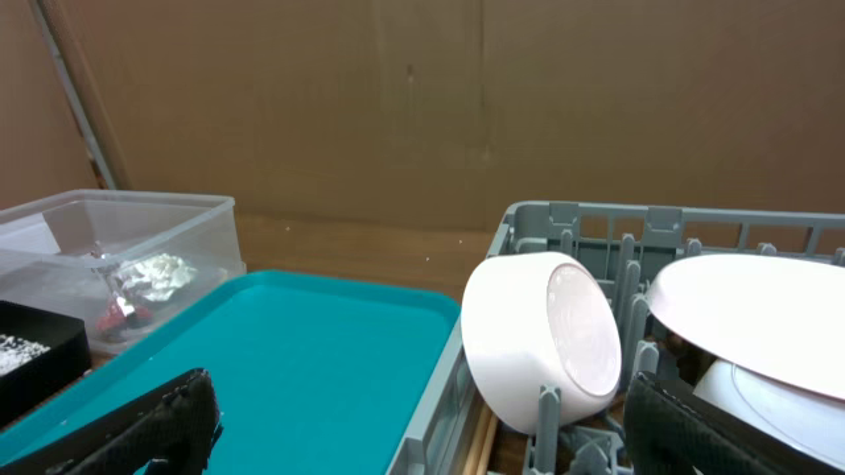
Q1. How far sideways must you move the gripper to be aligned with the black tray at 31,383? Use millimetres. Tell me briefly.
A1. Approximately 335mm to the left.

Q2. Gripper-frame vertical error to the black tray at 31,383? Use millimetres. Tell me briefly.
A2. The gripper should go 196mm down.

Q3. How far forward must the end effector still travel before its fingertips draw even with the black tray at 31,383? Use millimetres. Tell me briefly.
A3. Close to 205mm.

